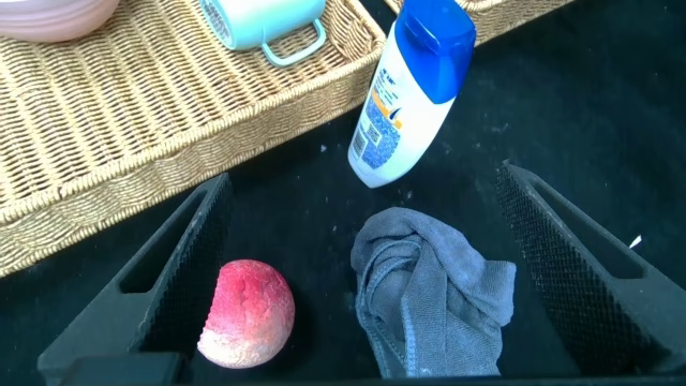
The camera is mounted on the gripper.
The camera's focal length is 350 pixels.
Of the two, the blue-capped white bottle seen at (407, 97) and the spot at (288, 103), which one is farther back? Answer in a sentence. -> Comparing the blue-capped white bottle seen at (407, 97) with the spot at (288, 103), the object at greater depth is the spot at (288, 103).
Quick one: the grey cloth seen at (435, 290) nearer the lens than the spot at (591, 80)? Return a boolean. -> True
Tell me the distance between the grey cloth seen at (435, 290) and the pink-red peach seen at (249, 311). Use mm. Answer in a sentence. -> The actual distance between the grey cloth seen at (435, 290) and the pink-red peach seen at (249, 311) is close to 118 millimetres.
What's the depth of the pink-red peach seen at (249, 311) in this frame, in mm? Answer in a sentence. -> Looking through the camera, the pink-red peach seen at (249, 311) is about 199 millimetres away.
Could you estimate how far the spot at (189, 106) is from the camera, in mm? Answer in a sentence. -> The distance between the camera and the spot at (189, 106) comes out to 313 millimetres.
